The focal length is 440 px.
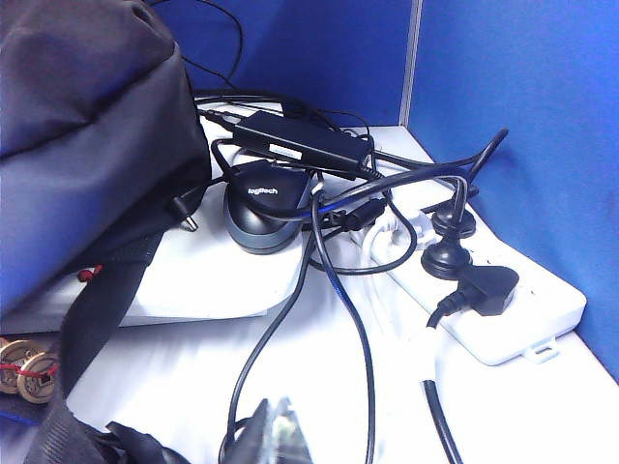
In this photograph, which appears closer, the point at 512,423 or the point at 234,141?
the point at 512,423

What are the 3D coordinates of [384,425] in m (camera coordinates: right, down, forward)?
(0.039, 0.111, 0.250)

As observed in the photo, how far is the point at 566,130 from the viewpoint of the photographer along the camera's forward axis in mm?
337

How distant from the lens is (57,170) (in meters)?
0.232

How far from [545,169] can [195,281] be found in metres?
0.292

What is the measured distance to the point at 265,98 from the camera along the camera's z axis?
2.060 ft

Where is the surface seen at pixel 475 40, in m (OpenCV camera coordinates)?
(0.170, -0.203, 0.470)

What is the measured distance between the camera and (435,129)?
59.3cm

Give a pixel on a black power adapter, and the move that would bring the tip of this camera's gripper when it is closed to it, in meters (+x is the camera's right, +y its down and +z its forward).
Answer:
(305, 139), offset (0.000, -0.122, 0.313)

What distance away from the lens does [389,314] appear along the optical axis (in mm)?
330

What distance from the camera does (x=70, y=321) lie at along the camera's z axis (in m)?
0.246

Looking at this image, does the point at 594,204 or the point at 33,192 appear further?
the point at 594,204

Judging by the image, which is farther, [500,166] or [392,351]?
[500,166]

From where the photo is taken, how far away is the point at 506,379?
281mm

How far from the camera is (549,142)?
359mm

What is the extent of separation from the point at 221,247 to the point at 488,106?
0.316 meters

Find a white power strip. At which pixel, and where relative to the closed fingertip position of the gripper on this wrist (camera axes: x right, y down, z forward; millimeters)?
[501,337], offset (135, 35, 202)

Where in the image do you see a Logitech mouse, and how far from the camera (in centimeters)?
(253, 226), 29.1 centimeters

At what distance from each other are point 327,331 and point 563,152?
228 millimetres

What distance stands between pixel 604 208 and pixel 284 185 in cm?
22.1
